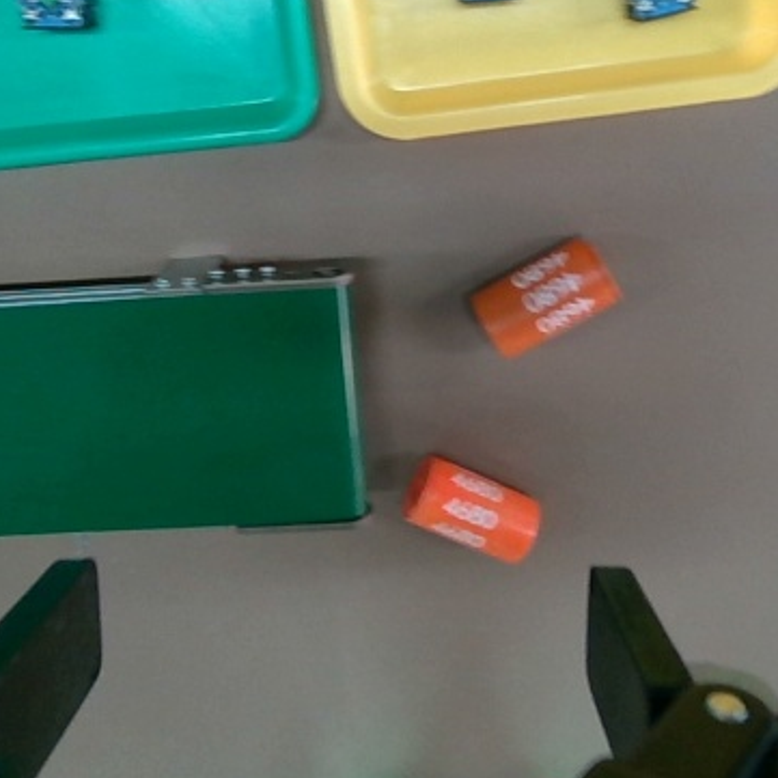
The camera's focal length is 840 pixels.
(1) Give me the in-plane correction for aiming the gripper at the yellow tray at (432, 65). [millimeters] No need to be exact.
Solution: 29 millimetres right, then 149 millimetres up.
